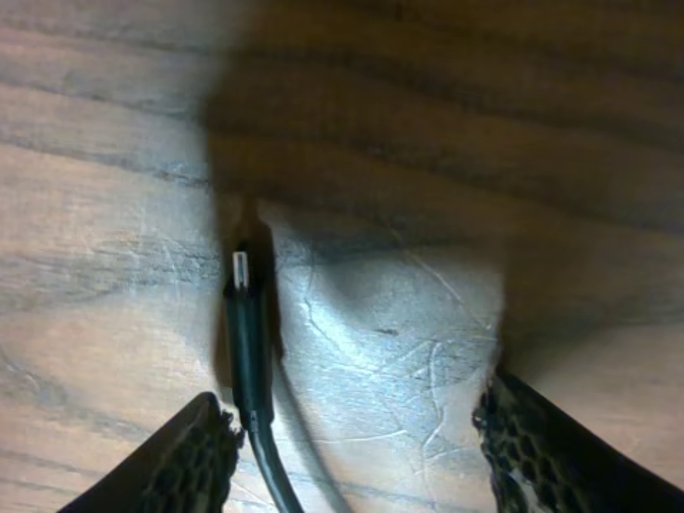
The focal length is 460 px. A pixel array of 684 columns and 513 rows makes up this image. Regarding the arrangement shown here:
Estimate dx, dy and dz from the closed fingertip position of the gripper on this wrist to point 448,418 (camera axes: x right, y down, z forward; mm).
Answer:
(23, 0, 5)

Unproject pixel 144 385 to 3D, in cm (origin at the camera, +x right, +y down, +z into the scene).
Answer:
(-4.3, 2.8, 10.1)

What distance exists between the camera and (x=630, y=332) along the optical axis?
85 millimetres

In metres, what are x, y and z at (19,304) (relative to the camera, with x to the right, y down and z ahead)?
(-0.065, 0.010, 0.092)

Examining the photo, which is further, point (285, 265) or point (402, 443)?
point (402, 443)

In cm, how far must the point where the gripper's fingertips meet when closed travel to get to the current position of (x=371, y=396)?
0.9

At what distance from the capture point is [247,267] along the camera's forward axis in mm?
82

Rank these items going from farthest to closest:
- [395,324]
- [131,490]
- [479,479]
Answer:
[479,479] > [395,324] > [131,490]

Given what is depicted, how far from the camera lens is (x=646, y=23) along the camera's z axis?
2.39 inches

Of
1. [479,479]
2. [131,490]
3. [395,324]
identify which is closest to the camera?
[131,490]

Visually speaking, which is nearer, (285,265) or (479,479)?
(285,265)

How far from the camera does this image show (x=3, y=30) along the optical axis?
0.066 m

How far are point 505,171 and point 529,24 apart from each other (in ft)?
0.068

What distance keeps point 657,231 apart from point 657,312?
0.056 feet

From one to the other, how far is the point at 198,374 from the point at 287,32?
7.0 cm

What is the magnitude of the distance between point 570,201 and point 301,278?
0.154 feet

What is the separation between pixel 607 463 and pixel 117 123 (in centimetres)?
8.7

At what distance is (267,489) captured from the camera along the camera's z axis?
11.7 centimetres

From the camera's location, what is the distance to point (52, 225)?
0.082 meters

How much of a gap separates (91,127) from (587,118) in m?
0.076

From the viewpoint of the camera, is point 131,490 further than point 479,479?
No

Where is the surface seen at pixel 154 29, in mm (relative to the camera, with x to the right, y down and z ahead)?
(-27, -32, 65)

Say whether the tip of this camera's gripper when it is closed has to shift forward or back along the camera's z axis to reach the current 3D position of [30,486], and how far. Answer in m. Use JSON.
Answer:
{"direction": "forward", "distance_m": 0.029}

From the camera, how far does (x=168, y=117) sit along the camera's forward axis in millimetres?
71

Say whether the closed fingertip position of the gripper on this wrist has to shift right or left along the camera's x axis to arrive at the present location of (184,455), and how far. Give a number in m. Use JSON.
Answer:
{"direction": "left", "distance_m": 0.028}

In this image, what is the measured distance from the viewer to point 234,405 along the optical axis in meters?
0.102

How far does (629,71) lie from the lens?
6.4cm
